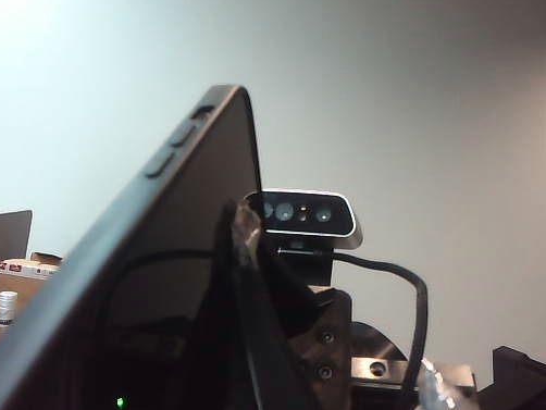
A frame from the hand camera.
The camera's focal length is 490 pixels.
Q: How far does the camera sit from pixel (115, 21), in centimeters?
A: I'd say 168.6 centimeters.
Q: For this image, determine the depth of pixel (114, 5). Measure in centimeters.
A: 168.2 centimeters.
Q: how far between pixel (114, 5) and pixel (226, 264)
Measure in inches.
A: The distance is about 69.3 inches.
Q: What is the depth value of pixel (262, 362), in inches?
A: Pixel (262, 362) sits about 6.5 inches away.
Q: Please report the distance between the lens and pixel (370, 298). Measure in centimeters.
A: About 176.7 centimeters.
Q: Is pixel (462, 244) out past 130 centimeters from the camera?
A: Yes.
